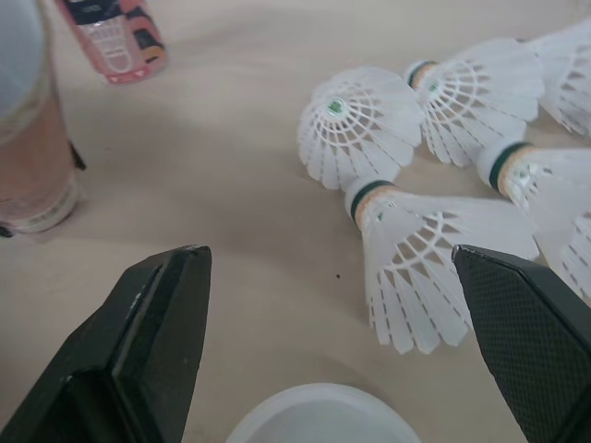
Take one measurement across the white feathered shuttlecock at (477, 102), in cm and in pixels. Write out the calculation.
Actual span ≈ 6.1 cm
Edge pixels: (425, 119), (542, 81)
Apparent span = √((542 - 425)² + (119 - 81)²) = 123 px
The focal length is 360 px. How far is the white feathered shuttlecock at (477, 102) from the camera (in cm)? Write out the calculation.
Depth = focal length × actual span / apparent span = 360 × 6.1 / 123 = 17.9 cm
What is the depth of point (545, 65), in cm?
18.9
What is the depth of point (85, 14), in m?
0.270
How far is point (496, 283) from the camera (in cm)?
7.9
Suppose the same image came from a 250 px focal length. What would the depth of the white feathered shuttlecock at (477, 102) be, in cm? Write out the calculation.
Depth = focal length × actual span / apparent span = 250 × 6.1 / 123 = 12.4 cm
